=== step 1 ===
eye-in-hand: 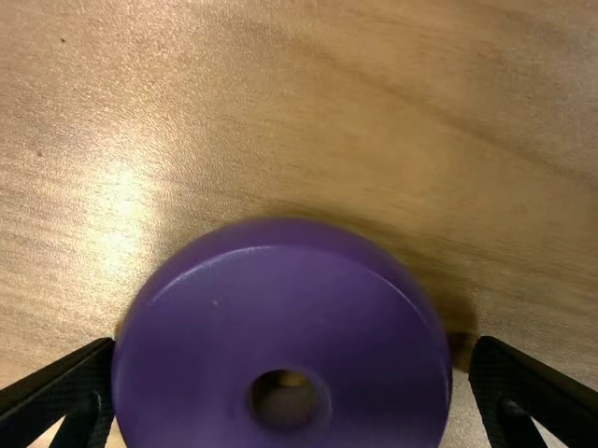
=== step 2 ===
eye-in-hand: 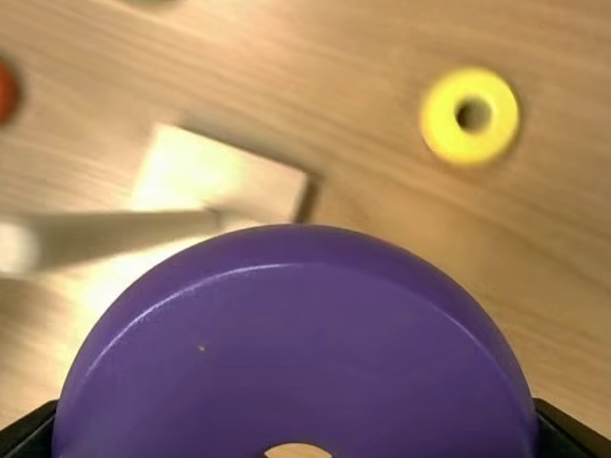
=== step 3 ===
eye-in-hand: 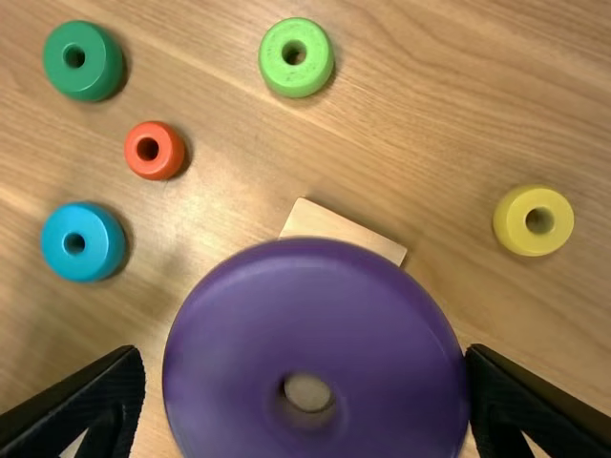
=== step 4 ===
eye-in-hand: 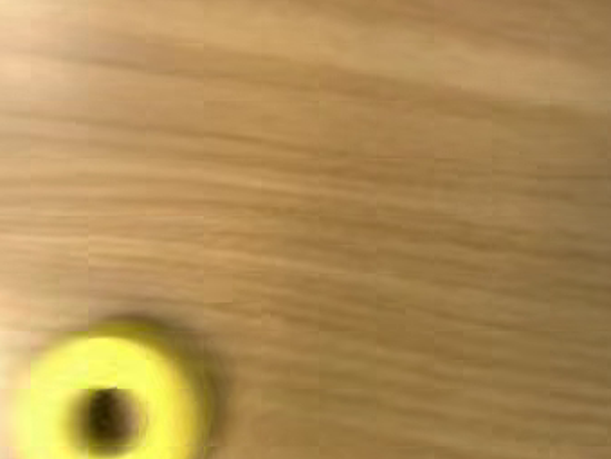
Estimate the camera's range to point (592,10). 204 millimeters
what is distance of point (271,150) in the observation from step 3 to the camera 279 millimeters
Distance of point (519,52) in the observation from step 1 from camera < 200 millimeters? yes
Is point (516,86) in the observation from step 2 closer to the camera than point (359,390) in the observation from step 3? no
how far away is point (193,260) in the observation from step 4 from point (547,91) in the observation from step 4 103 millimeters
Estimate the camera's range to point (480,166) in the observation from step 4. 198 millimeters
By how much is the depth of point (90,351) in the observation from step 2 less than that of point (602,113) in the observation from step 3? 177 millimeters
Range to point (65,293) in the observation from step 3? 302 millimeters
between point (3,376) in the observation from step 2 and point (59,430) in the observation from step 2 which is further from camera point (3,376) in the observation from step 2
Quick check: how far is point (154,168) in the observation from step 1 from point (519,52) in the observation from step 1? 89 millimeters
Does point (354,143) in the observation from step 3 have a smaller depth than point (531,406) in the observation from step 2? no
